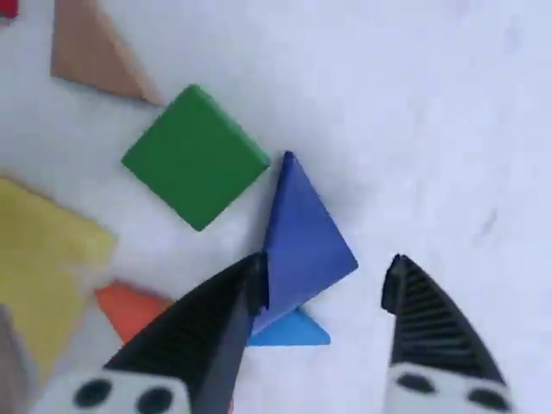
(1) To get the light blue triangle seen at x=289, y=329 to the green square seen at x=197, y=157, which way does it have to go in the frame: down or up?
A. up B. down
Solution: A.
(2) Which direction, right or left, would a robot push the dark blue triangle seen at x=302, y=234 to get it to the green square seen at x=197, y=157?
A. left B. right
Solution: A.
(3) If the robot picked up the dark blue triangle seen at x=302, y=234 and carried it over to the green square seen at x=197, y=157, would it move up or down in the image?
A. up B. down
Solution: A.
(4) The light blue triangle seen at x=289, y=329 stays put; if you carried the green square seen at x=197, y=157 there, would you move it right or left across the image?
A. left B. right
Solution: B.
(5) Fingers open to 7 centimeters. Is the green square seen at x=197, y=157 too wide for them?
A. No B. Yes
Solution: A.
